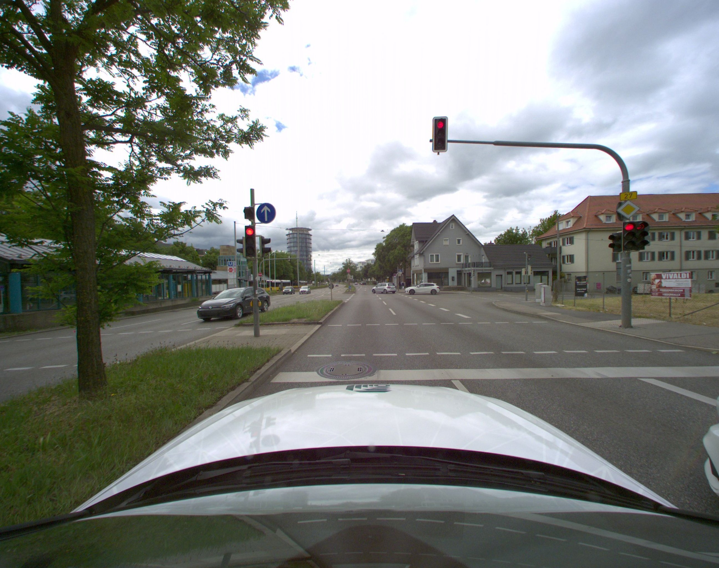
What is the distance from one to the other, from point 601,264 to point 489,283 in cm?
1652

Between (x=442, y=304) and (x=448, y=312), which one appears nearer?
(x=448, y=312)

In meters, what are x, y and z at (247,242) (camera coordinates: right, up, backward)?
(-3.27, 1.11, -7.53)

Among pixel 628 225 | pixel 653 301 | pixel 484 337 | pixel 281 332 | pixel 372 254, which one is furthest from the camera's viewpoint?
pixel 372 254

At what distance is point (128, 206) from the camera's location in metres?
3.89

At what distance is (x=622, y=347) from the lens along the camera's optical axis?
621 centimetres

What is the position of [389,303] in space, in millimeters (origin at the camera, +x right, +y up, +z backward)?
(1807, -1520, -19856)

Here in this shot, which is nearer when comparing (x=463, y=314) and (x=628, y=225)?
(x=463, y=314)

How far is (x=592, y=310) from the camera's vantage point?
39.1 feet

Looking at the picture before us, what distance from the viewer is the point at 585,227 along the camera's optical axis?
38751mm

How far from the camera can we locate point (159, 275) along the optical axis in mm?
3650

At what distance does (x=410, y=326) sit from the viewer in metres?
9.44

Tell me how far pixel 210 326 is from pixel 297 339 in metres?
5.15

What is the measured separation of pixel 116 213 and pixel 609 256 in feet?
175

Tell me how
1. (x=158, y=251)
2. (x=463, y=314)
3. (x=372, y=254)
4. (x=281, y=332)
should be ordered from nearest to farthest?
(x=158, y=251)
(x=281, y=332)
(x=463, y=314)
(x=372, y=254)

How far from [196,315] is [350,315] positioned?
9.66 m

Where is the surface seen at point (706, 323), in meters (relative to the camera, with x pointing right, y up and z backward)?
(10.22, -1.23, -8.05)

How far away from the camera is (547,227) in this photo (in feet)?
177

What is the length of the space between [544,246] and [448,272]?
786 inches

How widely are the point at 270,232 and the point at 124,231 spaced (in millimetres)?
4186

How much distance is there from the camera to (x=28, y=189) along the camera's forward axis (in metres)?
2.73

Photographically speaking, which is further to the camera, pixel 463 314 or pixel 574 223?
pixel 574 223

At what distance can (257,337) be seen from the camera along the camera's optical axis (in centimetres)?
749
